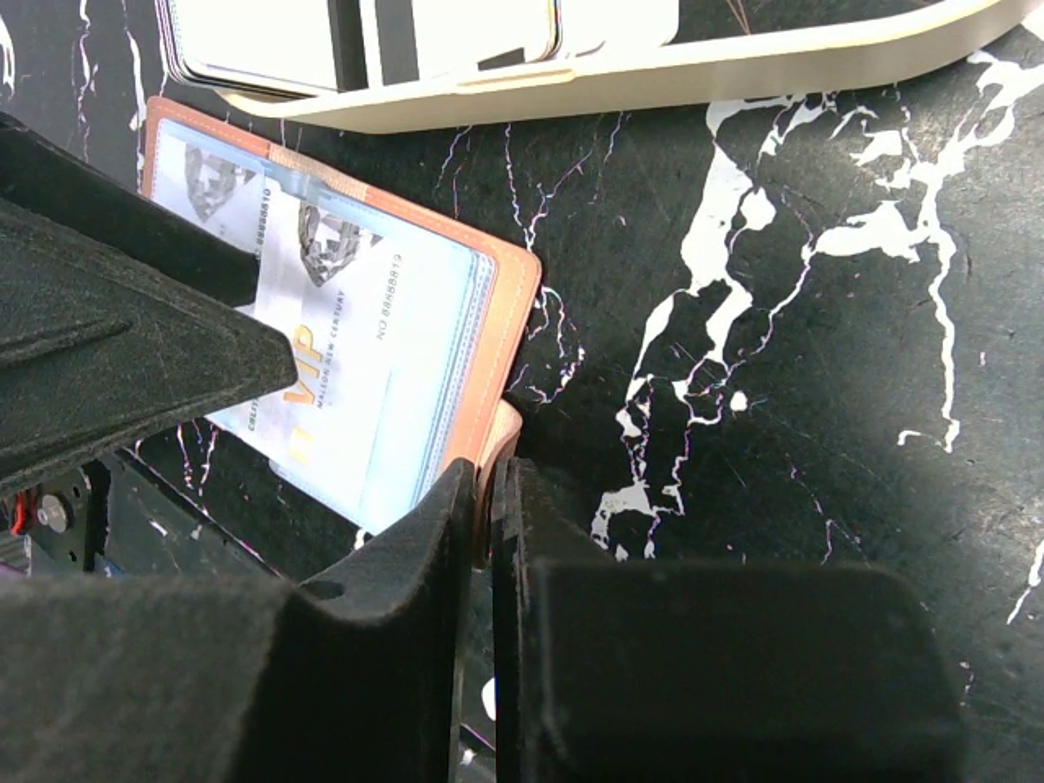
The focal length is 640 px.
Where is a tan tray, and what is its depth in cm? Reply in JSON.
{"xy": [898, 48], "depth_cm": 9.2}
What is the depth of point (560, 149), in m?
0.158
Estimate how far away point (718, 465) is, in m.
0.156
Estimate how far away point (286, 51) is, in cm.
14.5
